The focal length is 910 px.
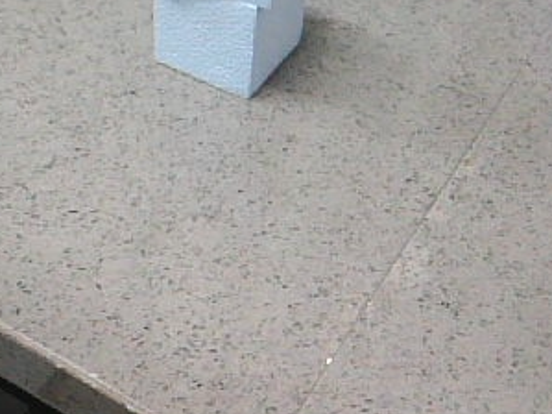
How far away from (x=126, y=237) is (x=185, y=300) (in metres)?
0.044

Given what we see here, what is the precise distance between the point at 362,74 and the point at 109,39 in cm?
14.3

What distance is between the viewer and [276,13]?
466 millimetres

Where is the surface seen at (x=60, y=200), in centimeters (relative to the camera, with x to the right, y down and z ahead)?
(-10.1, -0.3, 42.3)

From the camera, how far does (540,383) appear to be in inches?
14.99

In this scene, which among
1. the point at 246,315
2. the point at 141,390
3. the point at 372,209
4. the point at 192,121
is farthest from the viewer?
the point at 192,121

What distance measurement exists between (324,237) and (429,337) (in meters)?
0.068

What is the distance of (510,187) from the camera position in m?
0.457

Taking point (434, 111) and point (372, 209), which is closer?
point (372, 209)

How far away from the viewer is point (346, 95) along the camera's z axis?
494 mm

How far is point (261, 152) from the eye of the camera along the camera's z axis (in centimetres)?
45.8

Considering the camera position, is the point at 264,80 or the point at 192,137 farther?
the point at 264,80

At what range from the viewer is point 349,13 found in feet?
1.785

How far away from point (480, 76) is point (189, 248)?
207 millimetres

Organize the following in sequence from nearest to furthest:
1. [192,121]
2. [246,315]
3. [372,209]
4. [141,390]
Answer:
[141,390] → [246,315] → [372,209] → [192,121]

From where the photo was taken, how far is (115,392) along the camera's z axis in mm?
359

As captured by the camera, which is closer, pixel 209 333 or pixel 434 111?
pixel 209 333

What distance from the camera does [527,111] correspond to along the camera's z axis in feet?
1.636

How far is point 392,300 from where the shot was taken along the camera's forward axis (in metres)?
0.402

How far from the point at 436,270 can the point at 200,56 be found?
0.169 m

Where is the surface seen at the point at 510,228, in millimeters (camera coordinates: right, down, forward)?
(112, 10, 439)

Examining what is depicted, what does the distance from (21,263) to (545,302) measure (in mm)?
233

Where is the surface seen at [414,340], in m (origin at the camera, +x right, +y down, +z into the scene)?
(0.059, 0.057, 0.389)
